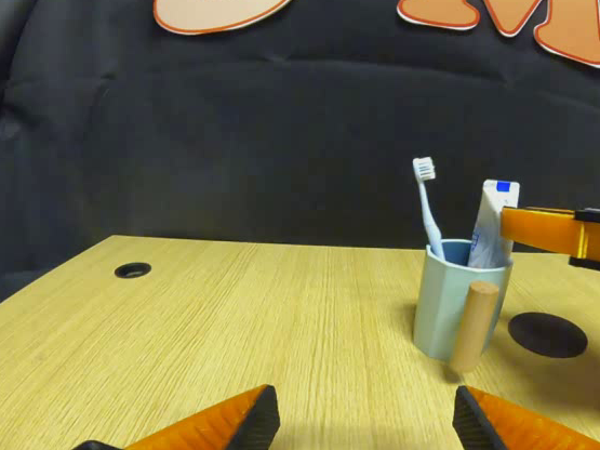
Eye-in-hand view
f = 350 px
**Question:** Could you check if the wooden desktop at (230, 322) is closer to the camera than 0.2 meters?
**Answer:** nope

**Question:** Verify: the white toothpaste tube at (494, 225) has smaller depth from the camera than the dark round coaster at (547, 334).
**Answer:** yep

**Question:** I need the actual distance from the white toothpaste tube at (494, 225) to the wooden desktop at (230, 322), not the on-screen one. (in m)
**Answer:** approximately 0.307 meters

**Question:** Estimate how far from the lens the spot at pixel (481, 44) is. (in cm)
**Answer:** approximately 40.5 centimeters

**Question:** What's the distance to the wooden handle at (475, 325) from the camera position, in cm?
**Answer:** approximately 23.9 centimeters

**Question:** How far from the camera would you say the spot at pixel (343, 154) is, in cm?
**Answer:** approximately 51.7 centimeters

